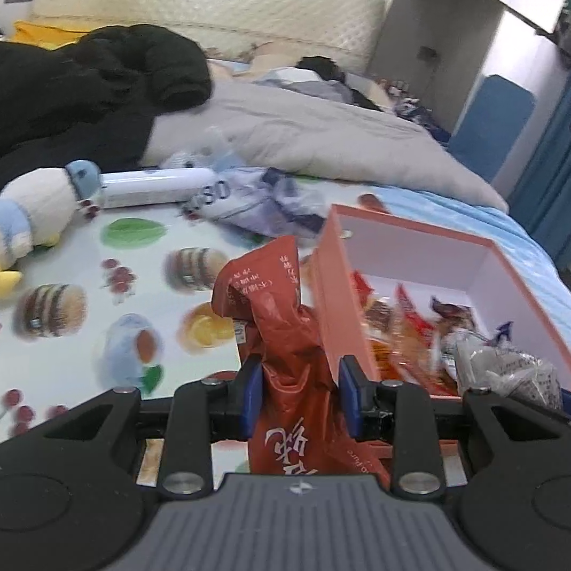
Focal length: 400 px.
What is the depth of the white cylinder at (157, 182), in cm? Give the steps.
Actual size ≈ 6.1 cm
Endpoints: (156, 167), (159, 203)
Size in pixels = sqrt((159 - 156)^2 + (203 - 167)^2) = 36 px
Depth = focal length * actual size / size in pixels = 400 * 6.1 / 36 = 67.8 cm
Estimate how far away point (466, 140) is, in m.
1.870
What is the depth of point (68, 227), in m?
0.549
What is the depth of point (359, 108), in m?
1.280
